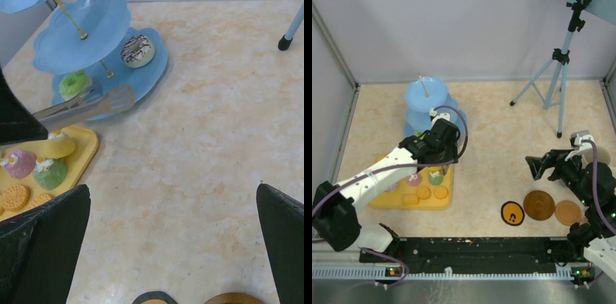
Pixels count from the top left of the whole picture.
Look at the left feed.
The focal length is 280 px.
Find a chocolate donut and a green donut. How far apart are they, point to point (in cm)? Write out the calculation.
Chocolate donut: at (136, 51), depth ~ 54.1 cm
Green donut: at (74, 82), depth ~ 55.8 cm
Gap in the image plane ~ 14.0 cm
Depth gap = 55.8 - 54.1 = 1.7 cm
Straight-line distance = sqrt(gap in the image plane**2 + depth gap**2) = sqrt(14.0**2 + 1.7**2) = 14.1 cm
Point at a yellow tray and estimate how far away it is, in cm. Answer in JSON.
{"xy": [87, 142], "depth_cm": 50.6}
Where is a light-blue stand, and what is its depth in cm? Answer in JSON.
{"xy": [101, 27], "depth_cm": 49.0}
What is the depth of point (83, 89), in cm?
55.8
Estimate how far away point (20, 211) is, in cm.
47.0
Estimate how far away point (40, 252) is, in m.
0.094
